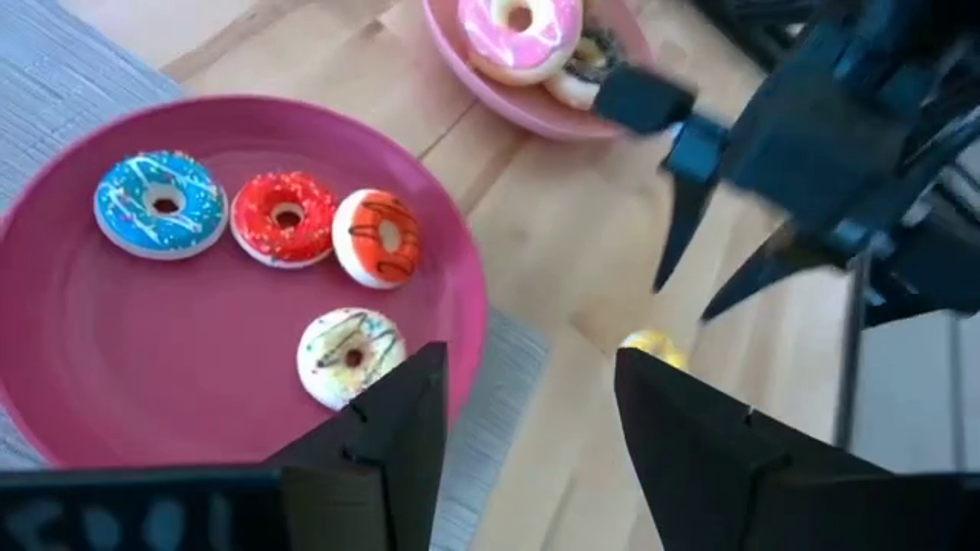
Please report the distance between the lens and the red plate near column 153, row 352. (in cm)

20.5 centimeters

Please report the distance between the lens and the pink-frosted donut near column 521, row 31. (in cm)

32.0 centimeters

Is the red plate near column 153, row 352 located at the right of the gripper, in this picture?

no

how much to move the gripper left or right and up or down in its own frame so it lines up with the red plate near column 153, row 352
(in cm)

left: 15.3 centimeters, then down: 4.2 centimeters

